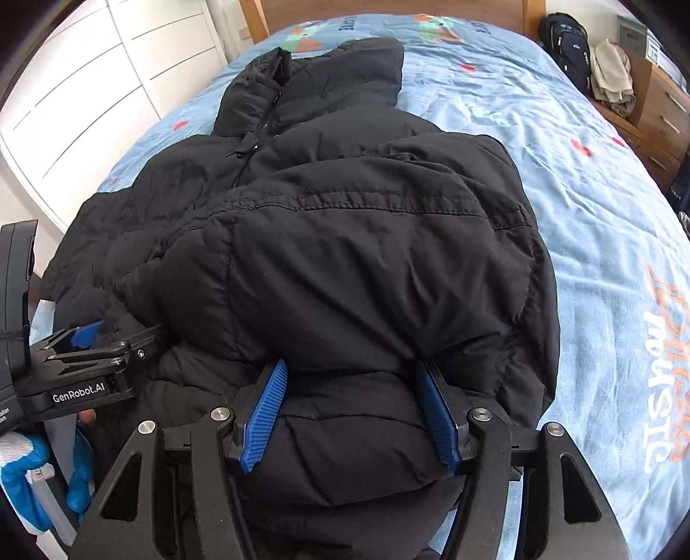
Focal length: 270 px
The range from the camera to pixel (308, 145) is 18.9 cm.
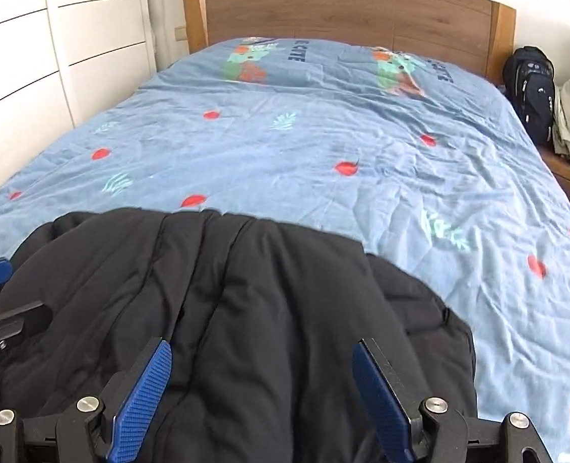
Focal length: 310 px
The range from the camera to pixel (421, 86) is 88.5 cm.
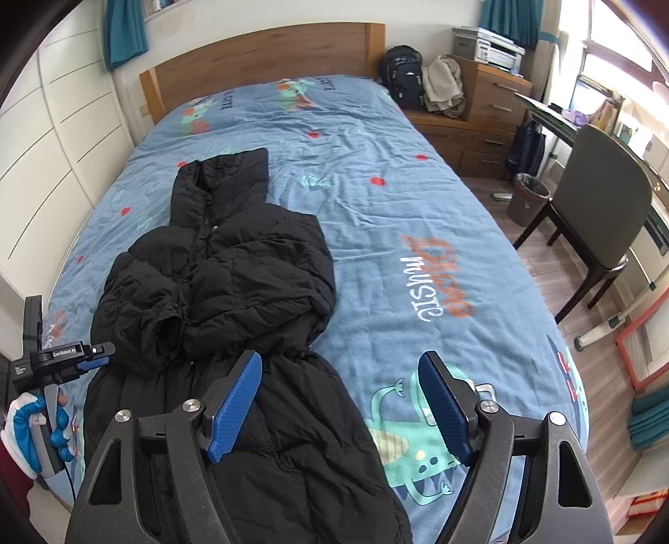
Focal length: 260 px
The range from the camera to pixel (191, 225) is 52.0 cm.
